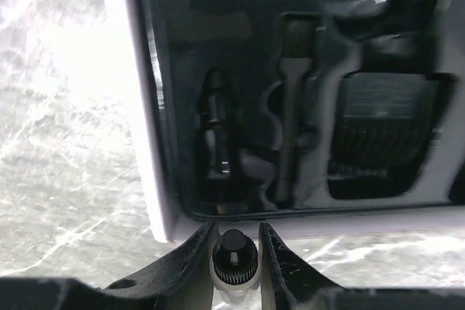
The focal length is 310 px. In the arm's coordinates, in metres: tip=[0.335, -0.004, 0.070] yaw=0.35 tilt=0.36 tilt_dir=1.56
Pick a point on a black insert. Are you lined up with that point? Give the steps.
Black insert: at (260, 201)
Going straight down, the gripper lands at: (238, 227)
Offset right in the picture ≈ 0.012 m
Offset up in the picture ≈ 0.007 m
Picture right, in the arm's axes = (cos(yaw), sin(yaw)) = (cos(0.35), sin(0.35)) = (0.939, 0.343)
Picture up, in the arm's axes = (-sin(yaw), cos(yaw)) = (-0.343, 0.939)
Move = offset right × picture right + offset up × picture up = 0.012 × (0.939, 0.343) + 0.007 × (-0.343, 0.939) = (0.009, 0.011) m
New position = tip + move = (0.335, -0.004) + (0.009, 0.011) = (0.344, 0.007) m
Distance to move = √(0.009² + 0.011²) = 0.014 m
Lined up (within 0.02 m)? 0.014 < 0.02, so yes
